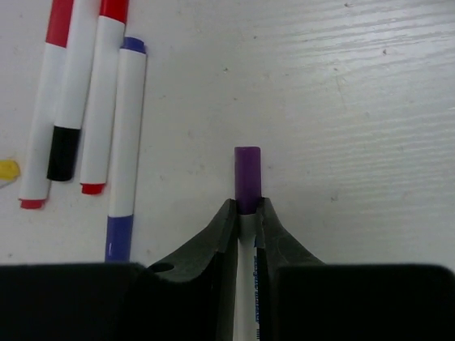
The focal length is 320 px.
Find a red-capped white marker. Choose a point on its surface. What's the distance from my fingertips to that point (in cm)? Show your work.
Where the fingertips would meet: at (249, 205), depth ≈ 14.9 cm
Red-capped white marker: at (110, 23), depth ≈ 16.0 cm
Ahead = object depth − fingertip depth = 16.0 − 14.9 = 1.1 cm
Right of the fingertips ≈ -7.1 cm
Down from the fingertips ≈ -9.0 cm
Straight-line distance = √(ahead² + right² + down²) = √(1.1² + (-7.1)² + (-9.0)²) = 11.5 cm
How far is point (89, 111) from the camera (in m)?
0.17
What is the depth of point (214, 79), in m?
0.16
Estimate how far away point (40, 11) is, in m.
0.17
